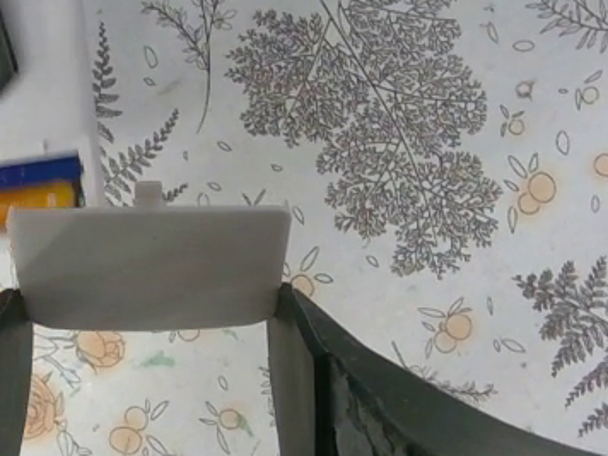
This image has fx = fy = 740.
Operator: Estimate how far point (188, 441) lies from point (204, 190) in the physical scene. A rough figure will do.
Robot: Approximately 4 inches.
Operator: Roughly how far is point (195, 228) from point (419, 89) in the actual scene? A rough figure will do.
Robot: Approximately 7 inches.
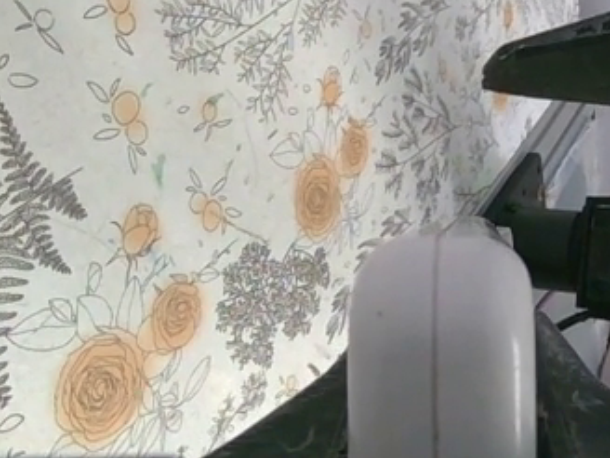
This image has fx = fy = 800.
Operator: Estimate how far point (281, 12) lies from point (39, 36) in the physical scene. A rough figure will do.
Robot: Approximately 5 inches.
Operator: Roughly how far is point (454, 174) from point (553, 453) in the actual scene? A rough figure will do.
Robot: Approximately 19 inches.
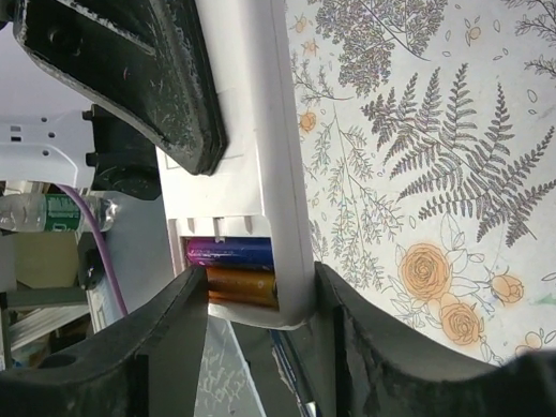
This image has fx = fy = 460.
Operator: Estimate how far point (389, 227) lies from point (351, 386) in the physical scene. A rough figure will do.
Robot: Approximately 11 inches.
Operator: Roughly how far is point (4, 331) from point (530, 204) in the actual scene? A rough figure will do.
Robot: Approximately 96 inches.
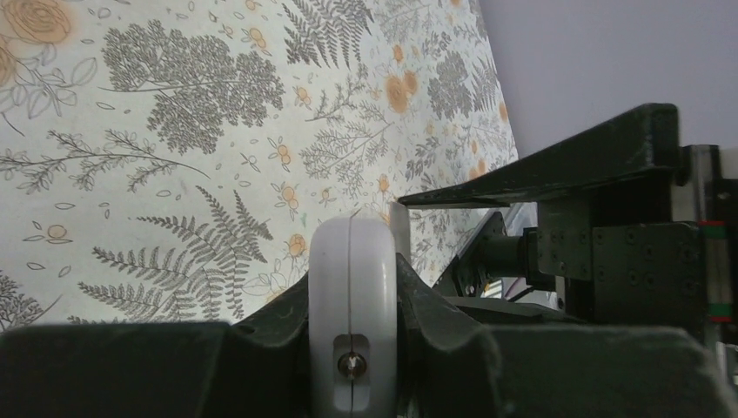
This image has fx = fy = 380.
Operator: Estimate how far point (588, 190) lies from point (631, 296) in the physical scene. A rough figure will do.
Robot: Approximately 2 inches.
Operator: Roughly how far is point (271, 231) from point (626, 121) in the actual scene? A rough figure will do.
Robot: Approximately 10 inches.
